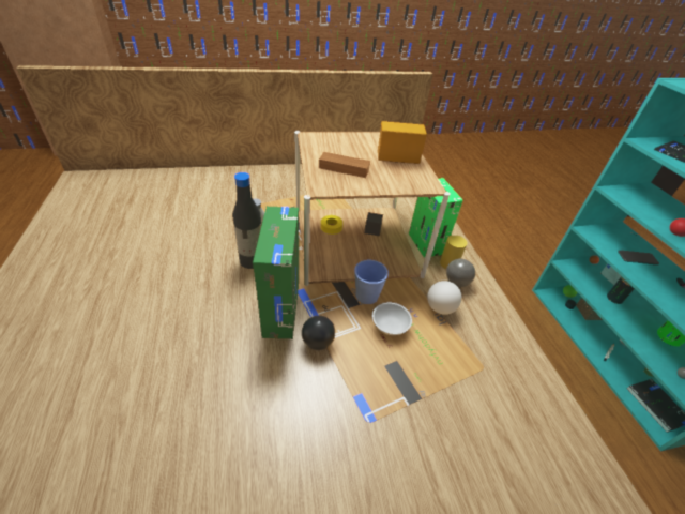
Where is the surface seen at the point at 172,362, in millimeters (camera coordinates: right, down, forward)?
(-314, 195, 706)

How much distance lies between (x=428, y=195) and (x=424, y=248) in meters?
0.23

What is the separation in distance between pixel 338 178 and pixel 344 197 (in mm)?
65

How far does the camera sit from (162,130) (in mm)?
1149

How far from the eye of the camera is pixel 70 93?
1.04 metres

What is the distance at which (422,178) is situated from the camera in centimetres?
79.9

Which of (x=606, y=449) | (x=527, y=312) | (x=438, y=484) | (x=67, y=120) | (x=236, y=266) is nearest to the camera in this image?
(x=438, y=484)

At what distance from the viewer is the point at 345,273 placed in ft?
2.95

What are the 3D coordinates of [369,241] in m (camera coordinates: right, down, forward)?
(0.071, -0.040, 0.993)

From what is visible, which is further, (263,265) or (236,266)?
(236,266)

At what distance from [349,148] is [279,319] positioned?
1.383 ft

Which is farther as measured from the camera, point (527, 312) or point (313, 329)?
point (527, 312)

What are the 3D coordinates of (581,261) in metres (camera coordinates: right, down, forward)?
(1.169, 0.024, 1.865)

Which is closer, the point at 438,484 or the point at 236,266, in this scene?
the point at 438,484

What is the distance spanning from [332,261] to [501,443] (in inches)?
19.97

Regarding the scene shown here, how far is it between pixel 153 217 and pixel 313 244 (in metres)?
0.44

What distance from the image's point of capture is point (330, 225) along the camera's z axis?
1.00 m

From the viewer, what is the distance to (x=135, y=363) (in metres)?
0.70

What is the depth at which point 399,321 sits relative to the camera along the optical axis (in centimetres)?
80.7

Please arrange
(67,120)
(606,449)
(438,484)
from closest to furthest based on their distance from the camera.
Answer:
(438,484) → (606,449) → (67,120)

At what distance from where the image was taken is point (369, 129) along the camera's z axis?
1277 millimetres

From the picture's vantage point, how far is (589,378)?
64.45 inches

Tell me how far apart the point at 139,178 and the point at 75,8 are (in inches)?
69.26
